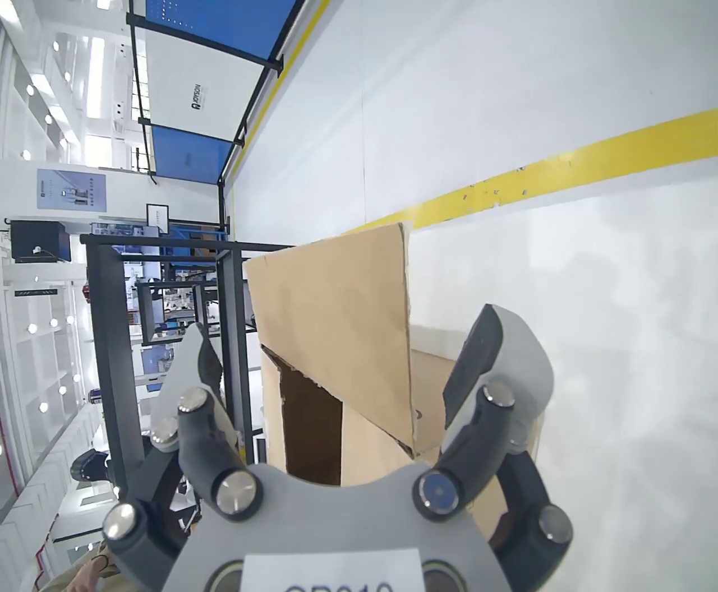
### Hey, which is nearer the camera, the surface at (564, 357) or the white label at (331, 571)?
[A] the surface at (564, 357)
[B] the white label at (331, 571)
B

